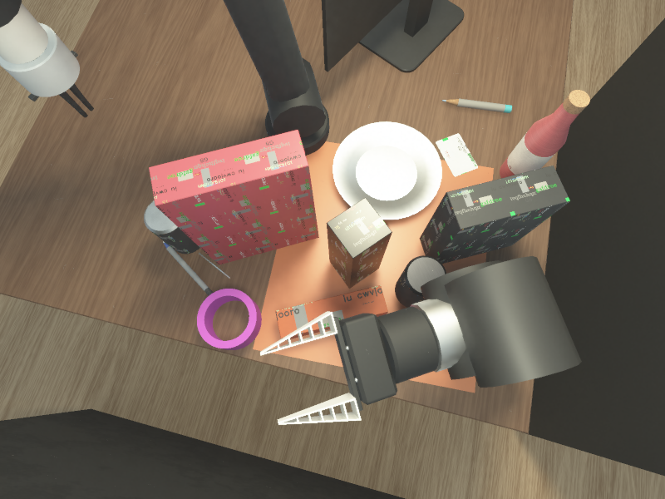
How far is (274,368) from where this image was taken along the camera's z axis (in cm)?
137.4

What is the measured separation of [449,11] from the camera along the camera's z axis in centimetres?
93.1

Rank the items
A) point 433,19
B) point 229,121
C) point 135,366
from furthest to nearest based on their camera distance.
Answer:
point 135,366 > point 433,19 > point 229,121

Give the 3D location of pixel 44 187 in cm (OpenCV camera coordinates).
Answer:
(-57.8, -12.4, 82.7)

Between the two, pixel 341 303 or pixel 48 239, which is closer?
pixel 341 303

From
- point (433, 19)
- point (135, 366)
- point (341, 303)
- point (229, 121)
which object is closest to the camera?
point (341, 303)

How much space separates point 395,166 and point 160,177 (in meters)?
0.466

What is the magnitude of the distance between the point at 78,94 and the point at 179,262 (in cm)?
31.2

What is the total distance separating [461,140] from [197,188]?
0.563 meters

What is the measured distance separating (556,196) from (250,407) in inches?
44.20

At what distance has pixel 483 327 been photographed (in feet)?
1.332

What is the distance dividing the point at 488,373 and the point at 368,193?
47.2 cm

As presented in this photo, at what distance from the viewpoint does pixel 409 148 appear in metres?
0.830

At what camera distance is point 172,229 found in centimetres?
66.8

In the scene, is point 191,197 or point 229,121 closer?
point 191,197

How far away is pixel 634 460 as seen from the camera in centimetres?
77.2

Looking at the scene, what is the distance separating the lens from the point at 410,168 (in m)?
0.821

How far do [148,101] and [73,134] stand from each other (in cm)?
16.7

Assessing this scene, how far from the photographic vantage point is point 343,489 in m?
1.176

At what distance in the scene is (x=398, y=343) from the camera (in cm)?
42.3

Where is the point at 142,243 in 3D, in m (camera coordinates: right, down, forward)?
(-0.364, -0.012, 0.789)

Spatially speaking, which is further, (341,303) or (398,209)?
(398,209)

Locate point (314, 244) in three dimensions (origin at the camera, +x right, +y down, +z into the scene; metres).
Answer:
(-0.034, -0.009, 0.781)
